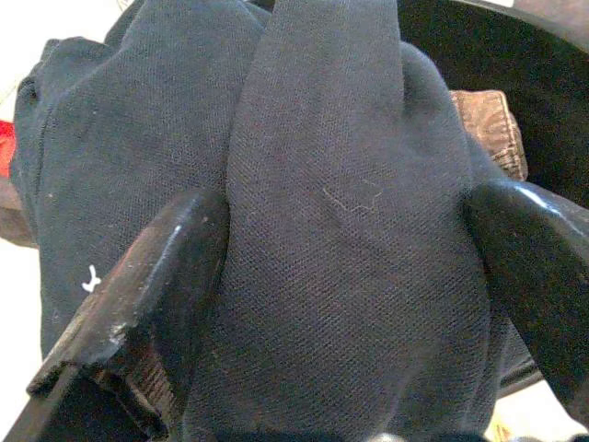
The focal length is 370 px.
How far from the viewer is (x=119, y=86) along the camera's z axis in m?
0.116

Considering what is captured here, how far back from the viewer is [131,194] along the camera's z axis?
105 mm

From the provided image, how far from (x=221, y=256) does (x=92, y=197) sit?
0.050m

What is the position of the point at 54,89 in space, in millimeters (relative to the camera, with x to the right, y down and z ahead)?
(-88, -47, 135)

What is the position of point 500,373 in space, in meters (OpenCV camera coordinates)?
(0.053, 0.040, 0.096)

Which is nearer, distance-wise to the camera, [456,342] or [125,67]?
[456,342]

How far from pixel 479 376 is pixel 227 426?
0.197 feet

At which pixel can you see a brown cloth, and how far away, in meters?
(484, 129), 0.250 meters

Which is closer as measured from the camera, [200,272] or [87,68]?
[200,272]

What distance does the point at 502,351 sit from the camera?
0.311 ft

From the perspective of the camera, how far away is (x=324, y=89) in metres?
0.108

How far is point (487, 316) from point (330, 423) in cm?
4.5

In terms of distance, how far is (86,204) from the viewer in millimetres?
109

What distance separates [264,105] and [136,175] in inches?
1.66

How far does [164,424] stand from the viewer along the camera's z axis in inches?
2.47

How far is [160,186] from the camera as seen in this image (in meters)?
0.105

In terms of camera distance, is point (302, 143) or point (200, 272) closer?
point (200, 272)

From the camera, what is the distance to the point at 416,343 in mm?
86
